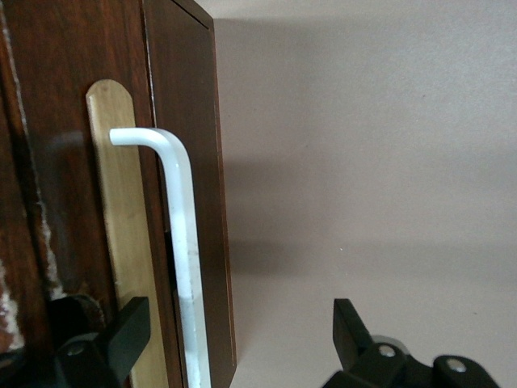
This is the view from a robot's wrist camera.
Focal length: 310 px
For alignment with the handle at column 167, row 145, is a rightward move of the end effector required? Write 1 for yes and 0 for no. 0
